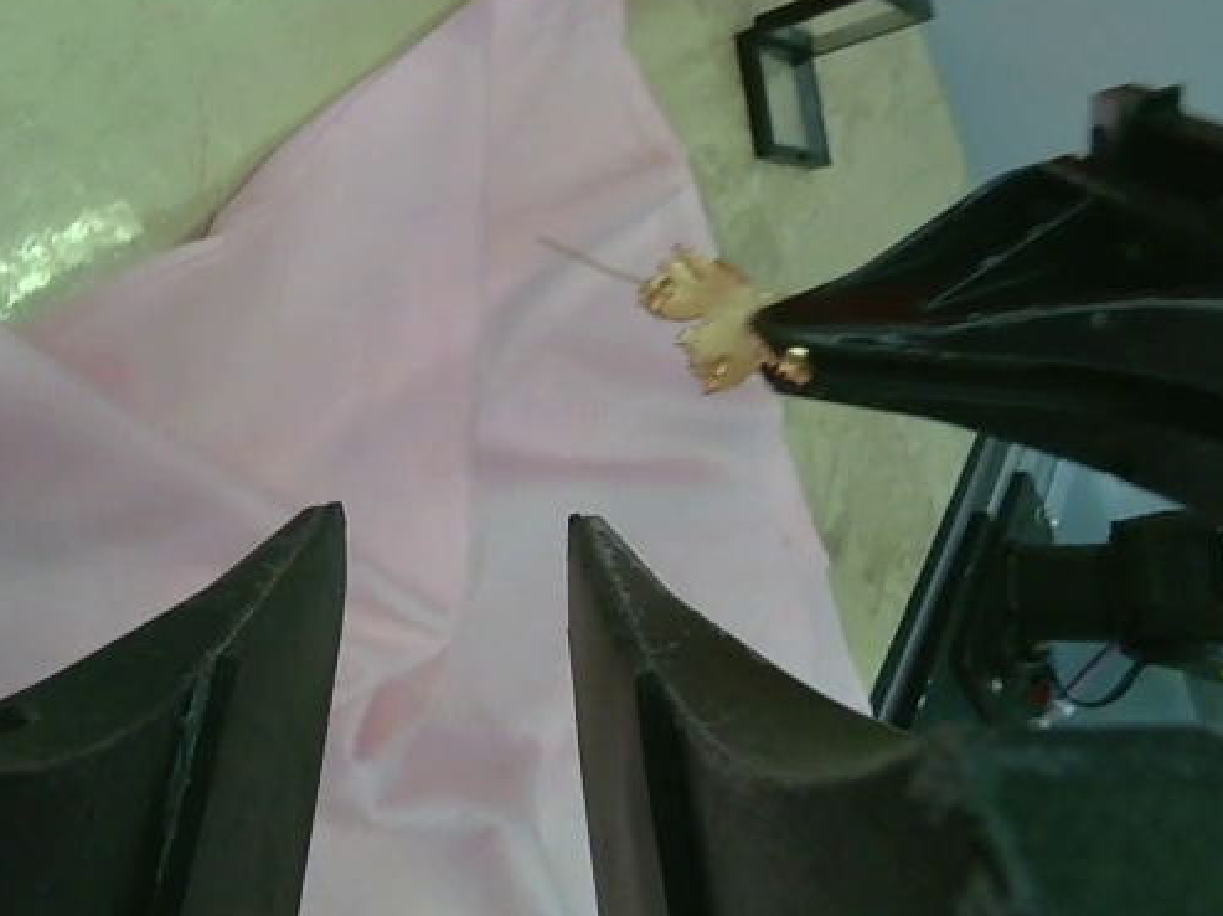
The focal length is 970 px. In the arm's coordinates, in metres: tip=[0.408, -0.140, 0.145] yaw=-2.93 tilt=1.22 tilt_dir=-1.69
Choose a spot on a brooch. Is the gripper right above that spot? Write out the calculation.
Brooch: at (715, 318)
Spot straight below the gripper: (138, 562)
Gap right in the image ≈ 0.094 m
Gap up in the image ≈ 0.058 m
Image right, in the arm's axes = (cos(yaw), sin(yaw)) = (cos(-2.93), sin(-2.93)) = (-0.978, -0.210)
Image up, in the arm's axes = (-sin(yaw), cos(yaw)) = (0.210, -0.978)
Move = gap right × image right + gap up × image up = 0.094 × (-0.978, -0.210) + 0.058 × (0.210, -0.978) = (-0.080, -0.076) m
New position = tip + move = (0.408, -0.140) + (-0.080, -0.076) = (0.328, -0.216) m
Length of the move = √((-0.080)² + (-0.076)²) = 0.110 m
Lined up (within 0.02 m)? 0.110 ≥ 0.02, so no
